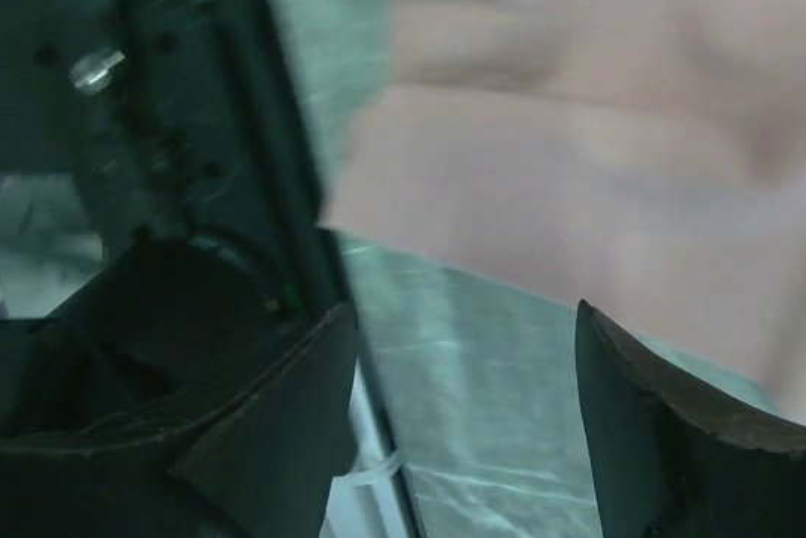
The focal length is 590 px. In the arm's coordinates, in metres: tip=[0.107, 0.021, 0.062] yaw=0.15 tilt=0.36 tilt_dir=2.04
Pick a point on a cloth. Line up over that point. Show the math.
Cloth: pixel (661, 109)
Spot straight below the gripper: (488, 215)
Gap right in the picture ~ 0.051 m
Gap up in the picture ~ 0.039 m
Picture right, in the arm's axes = (cos(yaw), sin(yaw)) = (cos(0.15), sin(0.15)) = (0.989, 0.149)
Picture up, in the arm's axes = (-sin(yaw), cos(yaw)) = (-0.149, 0.989)
Move = gap right * picture right + gap up * picture up = 0.051 * (0.989, 0.149) + 0.039 * (-0.149, 0.989) = (0.045, 0.046) m
Goal = tip + move = (0.107, 0.021) + (0.045, 0.046) = (0.152, 0.067) m
Distance to move = sqrt(0.045**2 + 0.046**2) = 0.064 m
Lined up before the move (within 0.02 m)? 0.064 >= 0.02, so no
